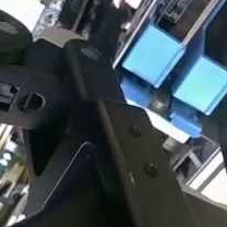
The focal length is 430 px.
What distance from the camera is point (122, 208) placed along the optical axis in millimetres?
75

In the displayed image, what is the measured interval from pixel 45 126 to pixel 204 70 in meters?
0.114

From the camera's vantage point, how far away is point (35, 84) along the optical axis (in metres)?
0.102

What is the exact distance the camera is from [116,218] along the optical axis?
0.077 metres

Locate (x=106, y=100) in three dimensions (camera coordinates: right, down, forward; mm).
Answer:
(-1, -3, 98)

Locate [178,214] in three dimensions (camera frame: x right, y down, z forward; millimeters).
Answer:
(11, 18, 76)

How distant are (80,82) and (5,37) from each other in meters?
0.020

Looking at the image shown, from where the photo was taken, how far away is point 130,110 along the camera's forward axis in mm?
96

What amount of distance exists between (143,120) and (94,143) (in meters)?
0.012

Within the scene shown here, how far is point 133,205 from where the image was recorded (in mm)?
74

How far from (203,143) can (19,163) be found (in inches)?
9.37

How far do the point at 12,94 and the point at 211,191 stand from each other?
0.156 metres

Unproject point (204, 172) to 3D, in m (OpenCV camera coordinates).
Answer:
(0.047, 0.031, 0.223)

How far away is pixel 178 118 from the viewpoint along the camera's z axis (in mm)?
215

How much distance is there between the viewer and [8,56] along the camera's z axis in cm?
10.0

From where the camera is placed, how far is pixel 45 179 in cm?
10.5

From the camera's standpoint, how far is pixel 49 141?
0.111 metres

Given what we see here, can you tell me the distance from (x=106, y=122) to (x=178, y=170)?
0.174 metres
